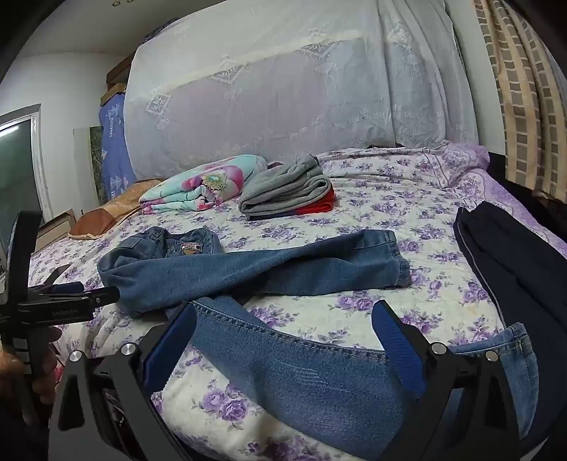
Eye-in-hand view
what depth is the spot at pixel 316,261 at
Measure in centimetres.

Maybe 27 centimetres.

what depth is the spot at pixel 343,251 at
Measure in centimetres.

Maybe 29 centimetres.

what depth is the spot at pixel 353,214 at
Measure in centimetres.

Maybe 48 centimetres.

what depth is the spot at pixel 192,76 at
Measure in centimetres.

Maybe 81 centimetres.

